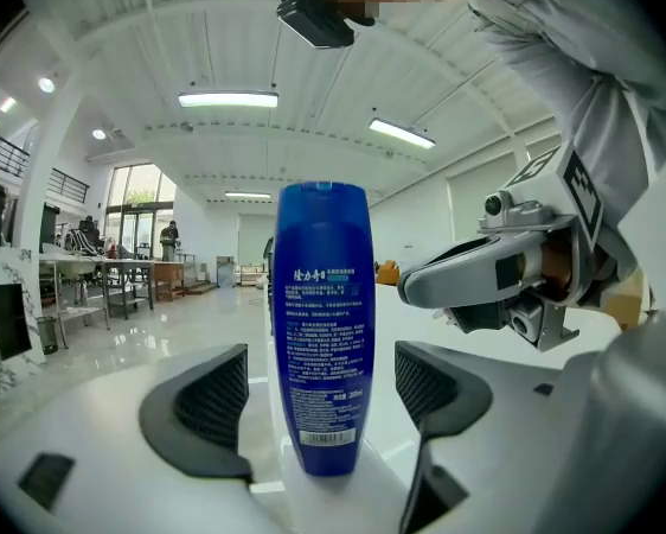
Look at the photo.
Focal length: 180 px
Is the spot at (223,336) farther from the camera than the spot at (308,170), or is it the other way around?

The spot at (308,170)

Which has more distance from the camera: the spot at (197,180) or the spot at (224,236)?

The spot at (224,236)

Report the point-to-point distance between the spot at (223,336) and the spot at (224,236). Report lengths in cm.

375 centimetres

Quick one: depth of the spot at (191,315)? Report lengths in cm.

216 centimetres

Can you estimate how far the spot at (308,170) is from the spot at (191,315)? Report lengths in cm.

367 centimetres

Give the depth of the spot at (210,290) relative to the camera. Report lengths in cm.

406 centimetres

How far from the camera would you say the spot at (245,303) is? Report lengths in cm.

326 centimetres

